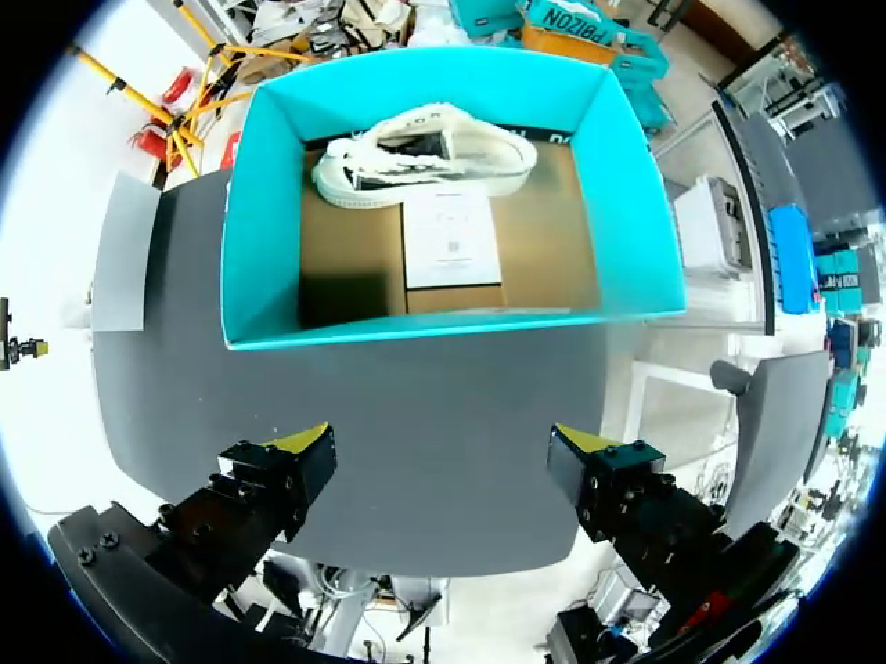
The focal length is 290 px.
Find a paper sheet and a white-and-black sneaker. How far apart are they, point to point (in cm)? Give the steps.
Paper sheet: at (450, 235), depth ≈ 34.3 cm
White-and-black sneaker: at (422, 155), depth ≈ 28.0 cm
Gap in the image plane ≈ 8.2 cm
Depth gap = 34.3 - 28.0 = 6.3 cm
Distance = sqrt(gap in the image plane^2 + depth gap^2) = sqrt(8.2^2 + 6.3^2) = 10.3 cm
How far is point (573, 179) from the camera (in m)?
0.338
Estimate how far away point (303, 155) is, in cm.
33.1
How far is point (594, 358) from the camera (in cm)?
35.2
